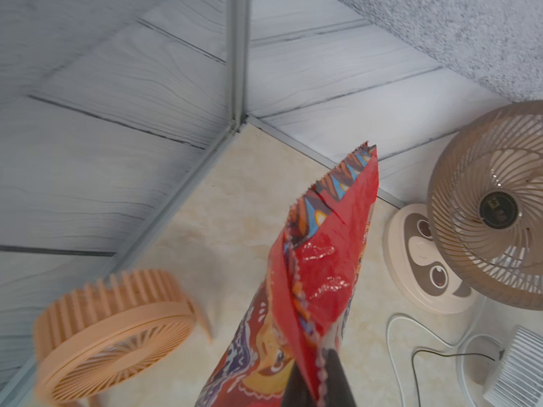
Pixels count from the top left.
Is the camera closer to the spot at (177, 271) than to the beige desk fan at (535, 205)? No.
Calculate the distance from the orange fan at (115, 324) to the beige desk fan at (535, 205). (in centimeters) 45.8 centimeters.
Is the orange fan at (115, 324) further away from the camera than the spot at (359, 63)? No.
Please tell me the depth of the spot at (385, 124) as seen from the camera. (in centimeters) 43.3 centimeters.
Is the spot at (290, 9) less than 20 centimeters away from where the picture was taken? No.
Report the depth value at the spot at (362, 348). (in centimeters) 38.1 centimeters.
